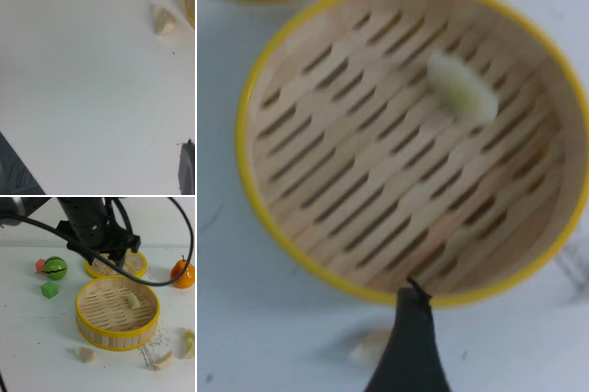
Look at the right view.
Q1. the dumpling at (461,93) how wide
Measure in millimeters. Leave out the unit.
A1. 31

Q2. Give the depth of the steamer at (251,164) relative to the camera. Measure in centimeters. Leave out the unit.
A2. 31.3

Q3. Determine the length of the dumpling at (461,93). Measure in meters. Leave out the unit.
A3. 0.064

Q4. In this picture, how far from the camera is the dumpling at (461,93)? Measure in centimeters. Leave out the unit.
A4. 34.4

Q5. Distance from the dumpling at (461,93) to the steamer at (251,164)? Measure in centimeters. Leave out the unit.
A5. 15.3

